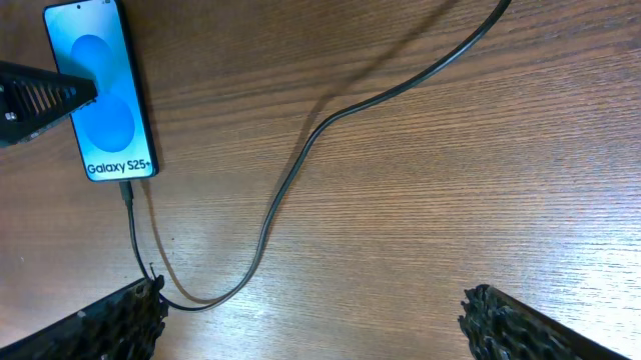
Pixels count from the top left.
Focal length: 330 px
- I'd like the distance from the camera to the point at (405, 305). [cm]
- Roughly 24.3 centimetres from the viewpoint.
- Give me the depth of the point at (267, 127). [cm]
- 25.3 centimetres, roughly.
- Which one is less deep in the scene, the point at (288, 323) or the point at (212, 24)?
- The point at (212, 24) is closer.
- What's the camera's distance to the point at (32, 73), in cm?
- Depth: 25.3 centimetres.
- How far does the point at (192, 139) lie from the point of view of this shot, in cm?
- Its depth is about 28.6 centimetres.
